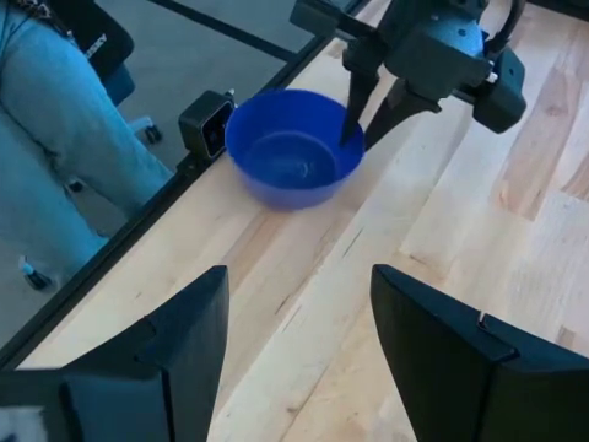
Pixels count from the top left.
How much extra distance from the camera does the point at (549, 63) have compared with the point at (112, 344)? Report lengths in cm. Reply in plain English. Around 40.9 cm, I think.
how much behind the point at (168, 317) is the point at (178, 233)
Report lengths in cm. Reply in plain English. Looks like 26.8 cm.
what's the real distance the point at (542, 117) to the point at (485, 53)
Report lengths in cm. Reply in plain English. Around 21.9 cm, point to point.
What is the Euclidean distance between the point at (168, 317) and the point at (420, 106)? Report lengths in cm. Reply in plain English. About 28.2 cm apart.
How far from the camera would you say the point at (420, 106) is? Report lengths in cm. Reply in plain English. Around 30.6 cm.
